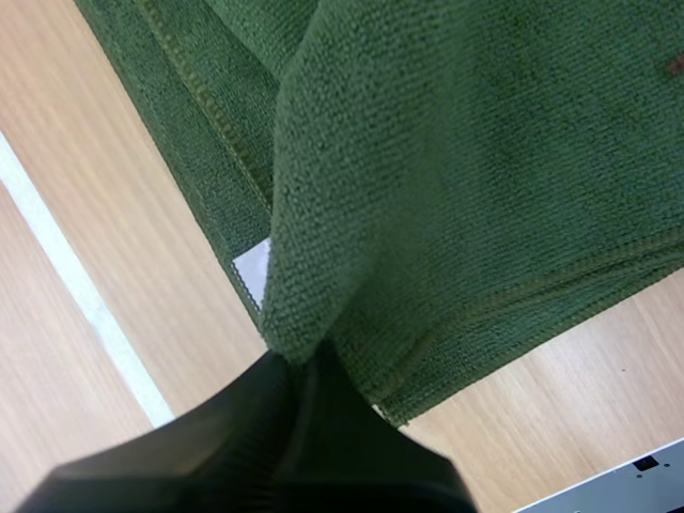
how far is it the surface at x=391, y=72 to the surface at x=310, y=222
Approximately 4.5 centimetres.
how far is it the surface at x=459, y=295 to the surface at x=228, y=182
Approximately 10.1 centimetres.
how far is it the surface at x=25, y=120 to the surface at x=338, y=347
Approximately 16.8 centimetres.
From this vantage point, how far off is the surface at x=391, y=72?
Approximately 10.7 centimetres.
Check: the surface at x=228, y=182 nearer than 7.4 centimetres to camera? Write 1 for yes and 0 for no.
0
